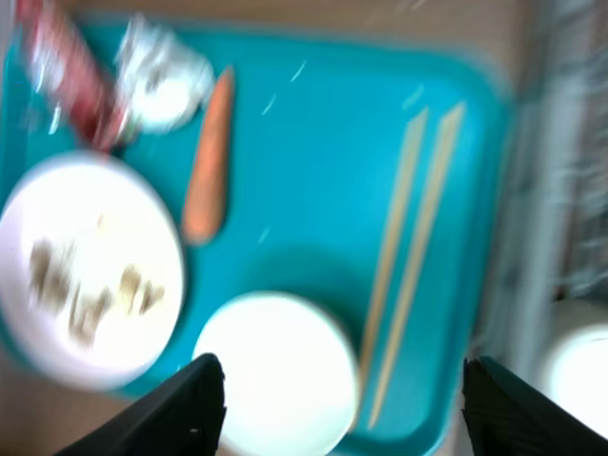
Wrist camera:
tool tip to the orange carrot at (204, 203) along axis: 21 centimetres.
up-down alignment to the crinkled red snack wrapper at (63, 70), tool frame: Up 5 centimetres.
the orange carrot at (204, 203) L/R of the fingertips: Left.
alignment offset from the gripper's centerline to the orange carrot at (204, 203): Left 10 centimetres, then down 4 centimetres.
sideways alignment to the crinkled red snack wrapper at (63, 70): Left 23 centimetres.
